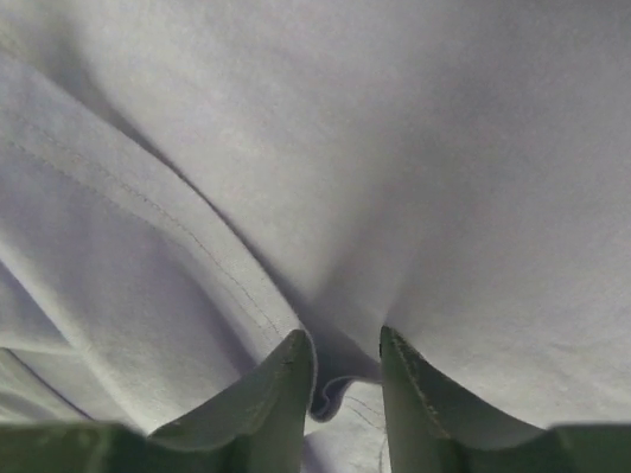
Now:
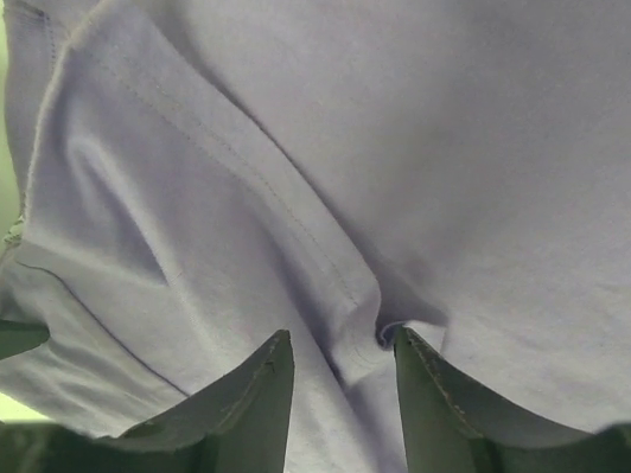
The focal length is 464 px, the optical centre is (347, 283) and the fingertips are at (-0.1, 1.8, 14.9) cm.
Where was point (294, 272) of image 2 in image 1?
[229, 326]
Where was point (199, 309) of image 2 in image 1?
[118, 382]
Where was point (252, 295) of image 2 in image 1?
[178, 361]
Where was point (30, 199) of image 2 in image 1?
out of view
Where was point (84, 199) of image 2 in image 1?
out of view
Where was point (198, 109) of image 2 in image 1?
[104, 159]
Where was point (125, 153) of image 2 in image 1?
[10, 223]
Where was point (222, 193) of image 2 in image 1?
[139, 249]
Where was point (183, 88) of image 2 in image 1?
[83, 137]
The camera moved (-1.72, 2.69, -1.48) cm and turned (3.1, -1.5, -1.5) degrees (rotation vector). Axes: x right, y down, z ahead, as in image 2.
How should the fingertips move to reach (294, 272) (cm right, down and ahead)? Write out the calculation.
Match in image 1: (229, 326)
Lens distortion: small
Corrected for the turn = (229, 326) rotated by (-3.1, 1.5, 1.5) degrees = (240, 348)
Shift in y = 348 - 272 = 76 px
Pixels from centre = 348 - 283 = 65 px
Depth = (focal length × move down - pixels from centre × move ahead) / shift = (464 × 2.69 - 65 × (-1.48)) / 76 = (1248.16 - (-96.2)) / 76 = 1344.36 / 76 = 17.7 cm
Right of the camera = (x - centre x) × depth / focal length = (294 - 347) × 17.7 / 464 = -2.0 cm
Down from the camera = (y - centre y) × depth / focal length = (272 - 283) × 17.7 / 464 = -0.4 cm
Offset = (right, down, depth) - fingertips = (-2.0, -0.4, 17.7) - (-0.1, 1.8, 14.9) = (-1.9, -2.2, 2.8) cm
Between the fingers? no
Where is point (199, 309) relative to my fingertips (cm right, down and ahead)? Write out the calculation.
Match in image 1: (118, 382)
Lens distortion: small
Corrected for the turn = (118, 382) rotated by (-3.1, 1.5, 1.5) degrees = (127, 401)
Shift in y = 401 - 309 = 92 px
Pixels from centre = 401 - 283 = 118 px
Depth = (focal length × move down - pixels from centre × move ahead) / shift = (464 × 2.69 - 118 × (-1.48)) / 92 = (1248.16 - (-174.64)) / 92 = 1422.8 / 92 = 15.5 cm
Right of the camera = (x - centre x) × depth / focal length = (199 - 347) × 15.5 / 464 = -4.9 cm
Down from the camera = (y - centre y) × depth / focal length = (309 - 283) × 15.5 / 464 = 0.9 cm
Offset = (right, down, depth) - fingertips = (-4.9, 0.9, 15.5) - (-0.1, 1.8, 14.9) = (-4.8, -0.9, 0.6) cm
Between the fingers? maybe
